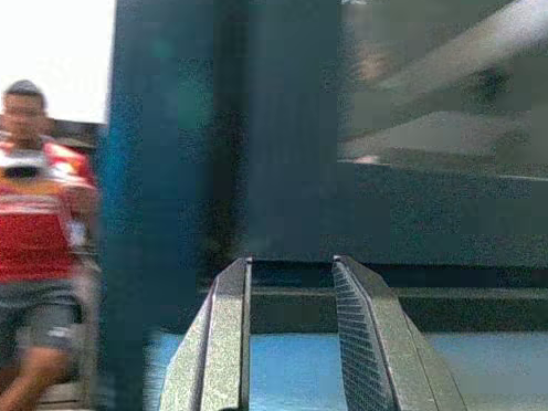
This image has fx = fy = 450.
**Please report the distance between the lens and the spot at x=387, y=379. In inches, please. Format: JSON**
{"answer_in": 2.8}

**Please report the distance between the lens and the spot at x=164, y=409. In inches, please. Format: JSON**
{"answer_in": 2.7}

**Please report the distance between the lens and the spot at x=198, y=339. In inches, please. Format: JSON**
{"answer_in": 3.1}

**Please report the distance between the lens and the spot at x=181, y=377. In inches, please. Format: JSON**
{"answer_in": 2.8}

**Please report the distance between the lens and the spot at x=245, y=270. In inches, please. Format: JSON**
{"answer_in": 3.9}

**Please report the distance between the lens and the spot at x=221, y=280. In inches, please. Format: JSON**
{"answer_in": 3.7}

